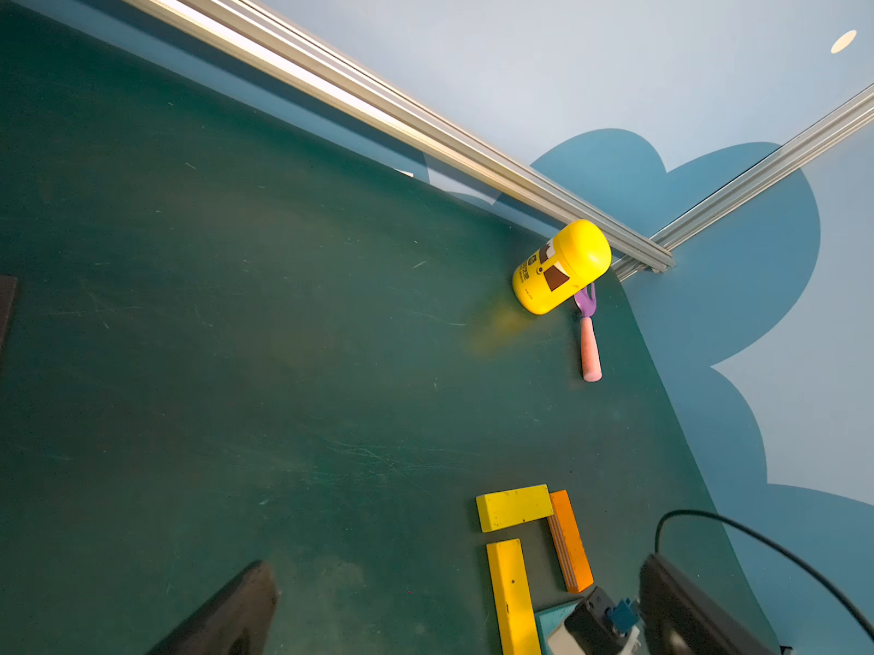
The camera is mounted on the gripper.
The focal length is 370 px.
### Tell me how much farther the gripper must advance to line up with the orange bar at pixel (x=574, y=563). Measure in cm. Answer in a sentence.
Looking down the gripper's axis, the fingertips are behind the orange bar at pixel (x=574, y=563) by 16.5 centimetres.

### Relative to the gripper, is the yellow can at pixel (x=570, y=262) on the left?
No

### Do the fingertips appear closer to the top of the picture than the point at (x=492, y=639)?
Yes.

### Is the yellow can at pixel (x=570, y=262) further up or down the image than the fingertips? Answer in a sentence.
The yellow can at pixel (x=570, y=262) is further up in the image.

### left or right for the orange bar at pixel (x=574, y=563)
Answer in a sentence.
Measured against the claw, the orange bar at pixel (x=574, y=563) lies right.

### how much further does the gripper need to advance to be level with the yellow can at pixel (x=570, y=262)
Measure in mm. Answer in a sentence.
Depth-wise, along the approach, the yellow can at pixel (x=570, y=262) lies in front of the fingers by 359 millimetres.

